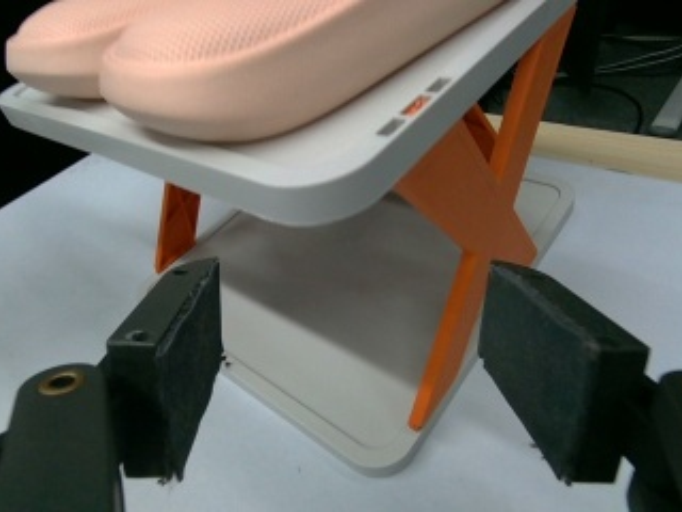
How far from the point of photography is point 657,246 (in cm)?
31.3

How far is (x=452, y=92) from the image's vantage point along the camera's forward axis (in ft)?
0.469

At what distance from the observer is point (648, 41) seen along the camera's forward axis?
6.379 feet

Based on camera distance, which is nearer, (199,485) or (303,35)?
(303,35)

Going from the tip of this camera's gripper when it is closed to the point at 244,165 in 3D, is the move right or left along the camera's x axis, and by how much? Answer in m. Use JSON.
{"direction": "left", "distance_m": 0.027}

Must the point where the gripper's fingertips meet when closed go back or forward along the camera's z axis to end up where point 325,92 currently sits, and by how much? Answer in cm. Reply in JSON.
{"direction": "forward", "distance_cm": 2.8}

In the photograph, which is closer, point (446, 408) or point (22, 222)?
point (446, 408)

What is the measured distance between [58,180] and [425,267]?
0.464m

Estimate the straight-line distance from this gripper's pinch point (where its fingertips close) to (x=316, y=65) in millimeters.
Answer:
68

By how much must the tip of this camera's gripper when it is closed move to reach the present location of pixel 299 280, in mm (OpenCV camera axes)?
(-30, 11, 217)

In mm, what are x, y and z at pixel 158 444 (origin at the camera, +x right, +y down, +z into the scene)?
(-28, 29, 70)

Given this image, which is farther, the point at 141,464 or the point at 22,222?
the point at 22,222

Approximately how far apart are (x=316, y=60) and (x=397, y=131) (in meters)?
0.034

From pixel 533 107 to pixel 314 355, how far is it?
0.176 meters

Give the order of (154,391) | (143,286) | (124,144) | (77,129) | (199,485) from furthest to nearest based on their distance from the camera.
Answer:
(143,286) → (199,485) → (77,129) → (124,144) → (154,391)

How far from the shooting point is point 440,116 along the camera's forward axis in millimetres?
140

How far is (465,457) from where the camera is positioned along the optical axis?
23.4 centimetres

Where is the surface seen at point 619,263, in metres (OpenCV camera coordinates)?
(0.177, 0.005, 0.308)

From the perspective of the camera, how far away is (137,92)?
0.132m

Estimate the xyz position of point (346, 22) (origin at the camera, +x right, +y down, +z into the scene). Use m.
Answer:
(0.001, -0.070, 0.139)

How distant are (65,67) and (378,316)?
0.211 metres

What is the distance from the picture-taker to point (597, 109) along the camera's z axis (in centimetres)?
167.2

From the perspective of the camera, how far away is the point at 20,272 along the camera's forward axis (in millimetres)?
410

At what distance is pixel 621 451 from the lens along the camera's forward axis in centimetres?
7.4

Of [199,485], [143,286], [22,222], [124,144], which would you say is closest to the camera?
[124,144]

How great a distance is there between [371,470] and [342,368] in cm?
6.0
